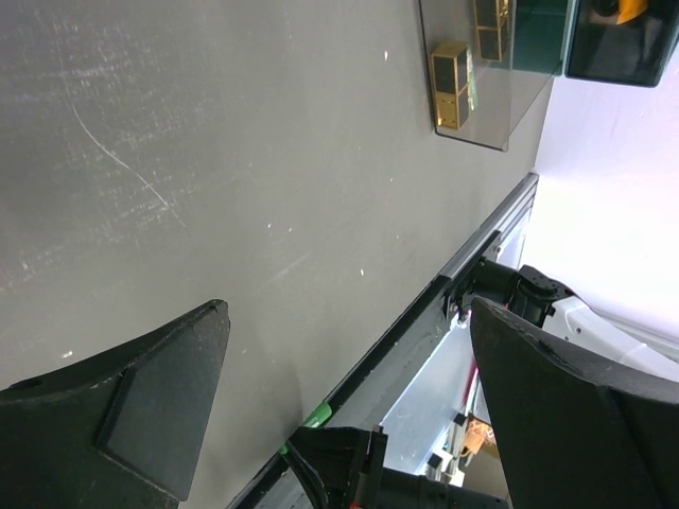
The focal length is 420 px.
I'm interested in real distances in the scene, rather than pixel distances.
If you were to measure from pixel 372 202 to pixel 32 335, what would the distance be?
0.851 ft

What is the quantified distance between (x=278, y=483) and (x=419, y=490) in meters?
0.146

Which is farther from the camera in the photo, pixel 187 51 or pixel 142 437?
pixel 187 51

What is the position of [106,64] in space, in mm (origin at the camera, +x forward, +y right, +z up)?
(163, -95, 76)

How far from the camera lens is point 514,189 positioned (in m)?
0.773

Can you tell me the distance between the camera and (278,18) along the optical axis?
0.723 feet

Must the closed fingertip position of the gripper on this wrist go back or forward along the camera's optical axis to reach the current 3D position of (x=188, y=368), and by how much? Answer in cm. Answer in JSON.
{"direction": "back", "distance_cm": 3.6}

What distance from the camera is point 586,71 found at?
39.1 centimetres

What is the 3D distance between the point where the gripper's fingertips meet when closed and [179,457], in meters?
0.069

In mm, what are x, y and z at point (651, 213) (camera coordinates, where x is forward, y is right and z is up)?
(754, 565, 77)

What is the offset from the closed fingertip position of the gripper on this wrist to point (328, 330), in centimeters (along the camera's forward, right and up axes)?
(23.0, -1.6, -5.0)

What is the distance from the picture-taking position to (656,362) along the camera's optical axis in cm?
49.8

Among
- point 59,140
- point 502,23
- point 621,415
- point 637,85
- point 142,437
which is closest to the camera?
point 621,415

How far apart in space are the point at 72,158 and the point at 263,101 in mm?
104

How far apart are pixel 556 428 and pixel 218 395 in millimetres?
249

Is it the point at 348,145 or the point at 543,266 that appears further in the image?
the point at 543,266

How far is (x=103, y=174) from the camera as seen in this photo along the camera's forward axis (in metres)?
0.177

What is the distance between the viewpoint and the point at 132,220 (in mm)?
194

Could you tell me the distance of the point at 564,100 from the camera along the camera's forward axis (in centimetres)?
74.2

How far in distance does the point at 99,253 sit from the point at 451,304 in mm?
526

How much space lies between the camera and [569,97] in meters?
0.736

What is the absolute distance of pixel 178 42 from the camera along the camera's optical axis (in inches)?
7.20

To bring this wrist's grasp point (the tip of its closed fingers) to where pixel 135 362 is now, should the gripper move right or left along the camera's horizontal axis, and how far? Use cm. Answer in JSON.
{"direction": "left", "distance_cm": 4.6}

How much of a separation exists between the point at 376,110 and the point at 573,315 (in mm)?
425

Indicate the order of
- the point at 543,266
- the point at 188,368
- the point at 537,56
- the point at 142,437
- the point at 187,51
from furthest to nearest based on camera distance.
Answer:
the point at 543,266, the point at 537,56, the point at 187,51, the point at 188,368, the point at 142,437

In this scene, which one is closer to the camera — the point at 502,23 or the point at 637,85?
the point at 502,23

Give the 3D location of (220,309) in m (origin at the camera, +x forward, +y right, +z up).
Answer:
(0.141, -0.043, -0.018)
